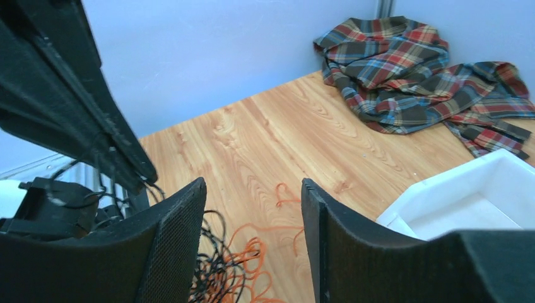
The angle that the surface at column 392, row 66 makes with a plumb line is 79°.
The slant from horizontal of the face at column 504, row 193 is 90°.
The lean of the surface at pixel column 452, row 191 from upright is 2°.
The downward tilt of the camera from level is 45°.
